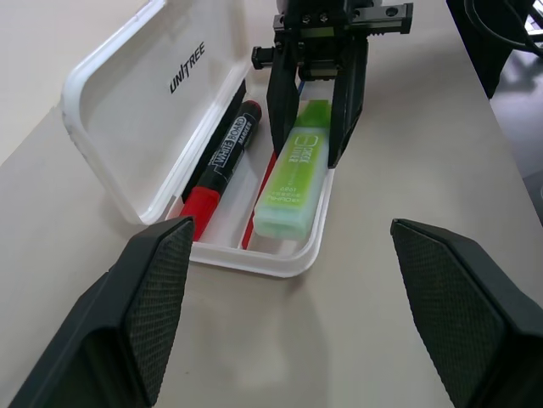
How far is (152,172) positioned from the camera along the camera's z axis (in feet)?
0.678

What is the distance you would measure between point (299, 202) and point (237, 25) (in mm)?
205

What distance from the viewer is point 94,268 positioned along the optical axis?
0.703 feet

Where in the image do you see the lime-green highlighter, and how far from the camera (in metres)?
(297, 170), 0.162 metres

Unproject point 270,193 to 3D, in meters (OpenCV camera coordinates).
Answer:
(0.000, -0.006, 0.154)

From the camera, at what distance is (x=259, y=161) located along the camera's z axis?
253 mm

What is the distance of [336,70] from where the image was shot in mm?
206

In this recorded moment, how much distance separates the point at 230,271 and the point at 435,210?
0.420ft

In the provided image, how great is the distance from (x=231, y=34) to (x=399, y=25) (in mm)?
150

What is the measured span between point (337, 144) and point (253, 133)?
4.66 inches

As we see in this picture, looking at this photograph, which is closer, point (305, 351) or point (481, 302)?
point (481, 302)

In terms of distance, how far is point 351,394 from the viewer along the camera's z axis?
15.1 cm

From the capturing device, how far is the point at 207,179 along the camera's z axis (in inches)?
8.55

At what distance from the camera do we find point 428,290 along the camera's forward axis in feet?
0.263

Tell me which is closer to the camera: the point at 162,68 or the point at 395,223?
the point at 395,223

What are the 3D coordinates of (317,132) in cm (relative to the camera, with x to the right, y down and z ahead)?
(2.5, -3.9, 18.0)

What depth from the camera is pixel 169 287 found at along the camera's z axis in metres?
0.077

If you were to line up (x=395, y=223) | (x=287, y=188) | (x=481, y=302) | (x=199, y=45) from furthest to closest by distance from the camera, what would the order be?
(x=199, y=45), (x=287, y=188), (x=395, y=223), (x=481, y=302)
